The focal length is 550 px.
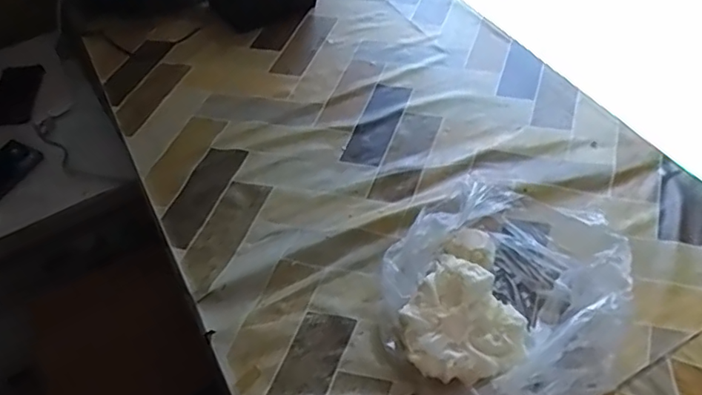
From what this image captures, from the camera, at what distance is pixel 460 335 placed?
50.8 centimetres

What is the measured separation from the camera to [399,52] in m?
0.835

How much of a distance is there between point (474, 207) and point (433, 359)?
0.190m

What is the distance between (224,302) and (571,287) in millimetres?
342

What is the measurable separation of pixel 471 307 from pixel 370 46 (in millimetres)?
476

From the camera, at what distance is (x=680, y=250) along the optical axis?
2.068ft

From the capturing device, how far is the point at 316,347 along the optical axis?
0.544 m

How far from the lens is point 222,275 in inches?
22.79

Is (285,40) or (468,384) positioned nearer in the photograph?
(468,384)

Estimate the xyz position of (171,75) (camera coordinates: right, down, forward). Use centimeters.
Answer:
(-26.4, -18.0, 78.2)

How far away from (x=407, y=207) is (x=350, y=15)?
1.297 feet

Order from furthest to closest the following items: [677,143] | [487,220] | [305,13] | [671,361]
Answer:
[677,143]
[305,13]
[487,220]
[671,361]

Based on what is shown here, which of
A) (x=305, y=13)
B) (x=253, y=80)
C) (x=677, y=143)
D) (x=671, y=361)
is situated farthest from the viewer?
(x=677, y=143)

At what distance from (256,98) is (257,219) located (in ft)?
0.673

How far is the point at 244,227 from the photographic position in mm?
625

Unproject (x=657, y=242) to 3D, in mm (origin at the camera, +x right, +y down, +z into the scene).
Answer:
(334, 49, 635)

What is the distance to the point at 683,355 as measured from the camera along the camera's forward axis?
55.9cm

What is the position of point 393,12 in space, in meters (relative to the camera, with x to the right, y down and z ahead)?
(0.069, -0.301, 0.890)

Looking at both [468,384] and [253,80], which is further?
[253,80]

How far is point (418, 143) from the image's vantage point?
716 mm

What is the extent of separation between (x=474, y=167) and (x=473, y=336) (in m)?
0.252

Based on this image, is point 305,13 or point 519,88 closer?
point 519,88

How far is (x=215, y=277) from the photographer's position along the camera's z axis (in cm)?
57.6
